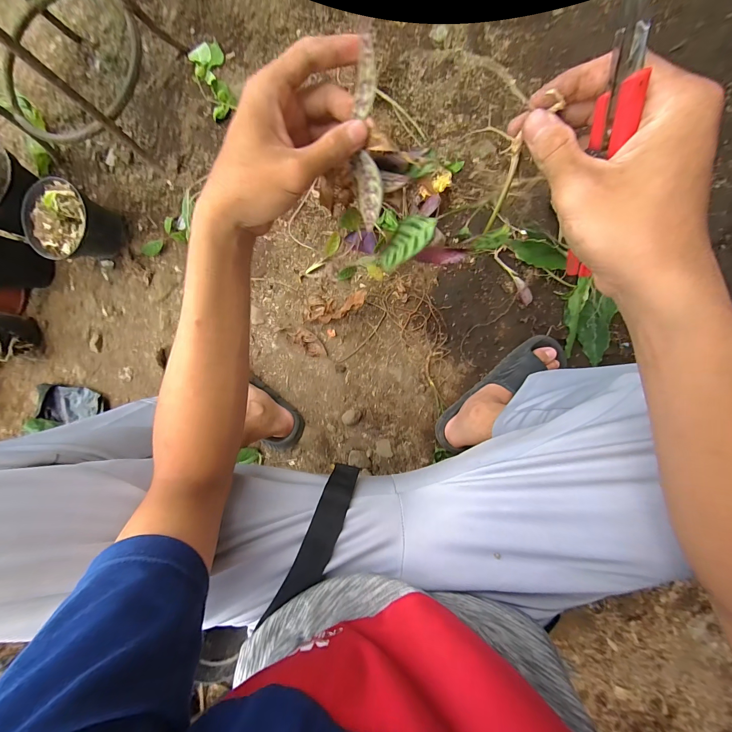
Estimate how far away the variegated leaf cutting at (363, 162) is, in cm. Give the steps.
Endpoints: (362, 32), (373, 228)
Physical size ≈ 14.4 cm
Apparent size = √((373 − 362)² + (228 − 32)²) = 196 px
Focal length ≈ 320 px
Distance = focal length × physical size ÷ apparent size = 320 × 14.4 ÷ 196 = 23.5 cm
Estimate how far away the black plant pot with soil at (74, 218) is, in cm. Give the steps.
Endpoints: (20, 218), (123, 218)
Physical size ≈ 21.2 cm
Apparent size = 123 − 20 = 103 px
Distance = focal length × physical size ÷ apparent size = 320 × 21.2 ÷ 103 = 65.9 cm
